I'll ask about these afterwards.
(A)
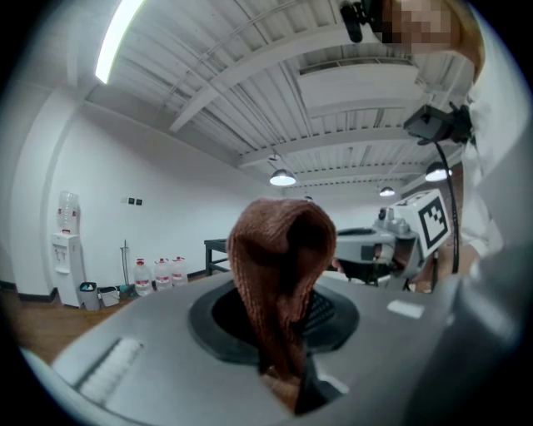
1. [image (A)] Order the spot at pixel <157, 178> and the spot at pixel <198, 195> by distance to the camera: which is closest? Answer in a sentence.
Of the spot at pixel <157, 178> and the spot at pixel <198, 195>, the shallower in depth is the spot at pixel <157, 178>.
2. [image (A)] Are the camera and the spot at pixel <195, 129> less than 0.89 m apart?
no
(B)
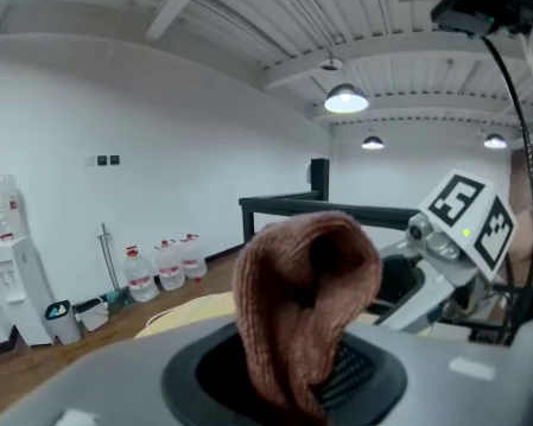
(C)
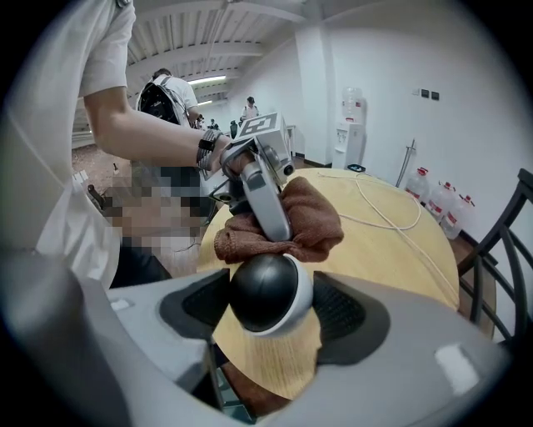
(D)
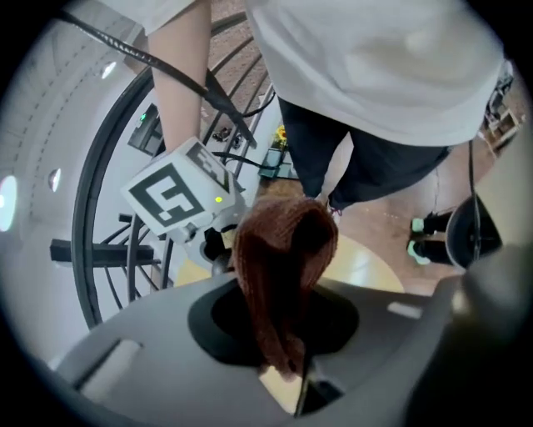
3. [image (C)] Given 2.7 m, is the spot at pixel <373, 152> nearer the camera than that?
yes
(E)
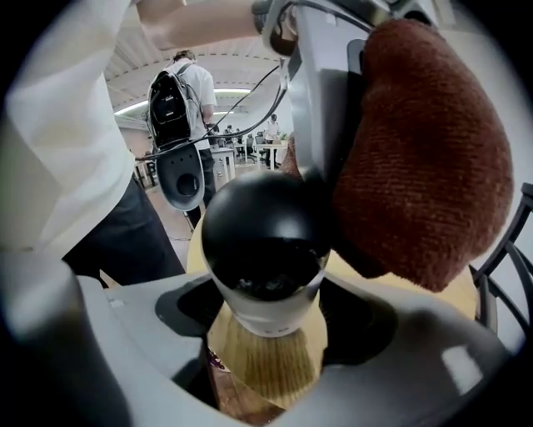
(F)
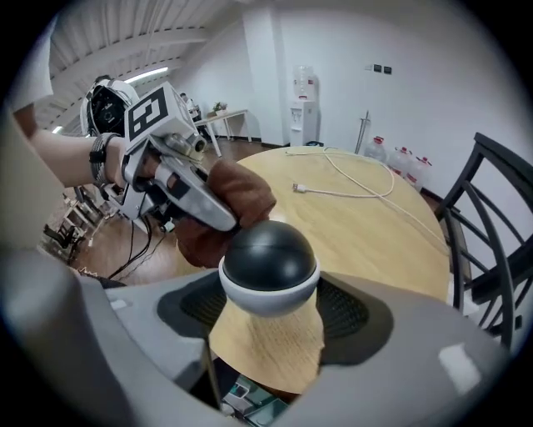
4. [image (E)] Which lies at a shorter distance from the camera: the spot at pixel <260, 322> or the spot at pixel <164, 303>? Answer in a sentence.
Of the spot at pixel <164, 303> and the spot at pixel <260, 322>, the one nearer the lens is the spot at pixel <164, 303>.
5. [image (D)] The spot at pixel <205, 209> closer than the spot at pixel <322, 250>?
no
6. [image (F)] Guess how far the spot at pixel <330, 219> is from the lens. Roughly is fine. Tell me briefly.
The spot at pixel <330, 219> sits 0.2 m from the camera.
